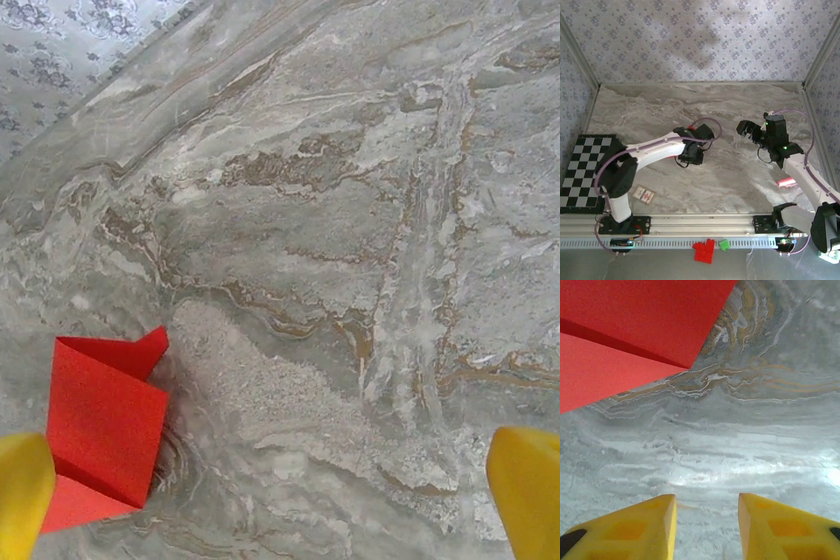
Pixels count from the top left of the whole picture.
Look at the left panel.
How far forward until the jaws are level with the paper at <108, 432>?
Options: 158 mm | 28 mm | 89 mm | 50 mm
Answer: 158 mm
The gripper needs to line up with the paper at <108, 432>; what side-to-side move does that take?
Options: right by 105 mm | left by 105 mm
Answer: left by 105 mm
